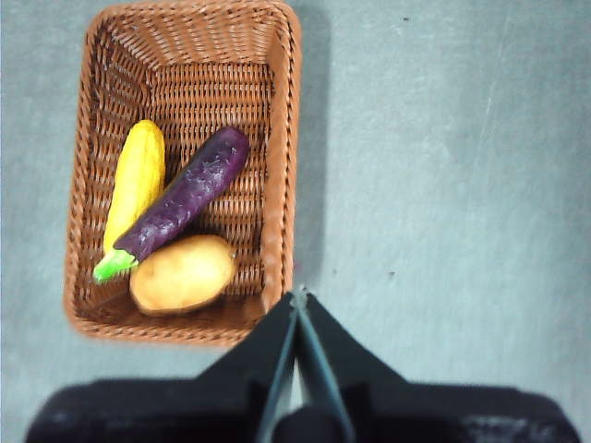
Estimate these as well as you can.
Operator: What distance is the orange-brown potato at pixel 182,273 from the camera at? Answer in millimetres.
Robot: Approximately 328 mm.
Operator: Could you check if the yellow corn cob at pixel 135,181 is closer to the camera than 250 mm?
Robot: No
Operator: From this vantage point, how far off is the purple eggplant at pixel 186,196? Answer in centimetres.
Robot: Around 34.4 cm.
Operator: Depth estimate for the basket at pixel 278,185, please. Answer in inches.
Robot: 13.5 in or so.
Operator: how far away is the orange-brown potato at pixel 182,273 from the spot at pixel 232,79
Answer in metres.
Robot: About 0.196 m, straight-line.
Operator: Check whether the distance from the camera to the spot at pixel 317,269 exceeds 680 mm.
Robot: No
